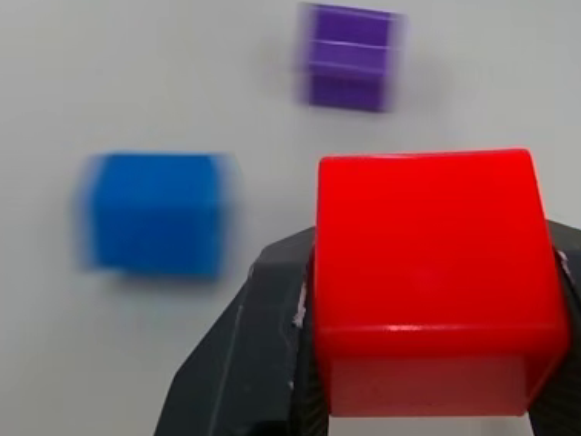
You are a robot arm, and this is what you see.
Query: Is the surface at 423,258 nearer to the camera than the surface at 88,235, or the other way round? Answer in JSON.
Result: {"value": "surface at 423,258"}
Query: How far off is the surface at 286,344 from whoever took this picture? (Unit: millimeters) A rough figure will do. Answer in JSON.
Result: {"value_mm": 64}
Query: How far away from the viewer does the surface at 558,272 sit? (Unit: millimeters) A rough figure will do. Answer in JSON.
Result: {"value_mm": 70}
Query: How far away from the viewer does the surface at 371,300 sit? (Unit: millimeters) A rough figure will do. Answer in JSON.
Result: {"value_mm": 70}
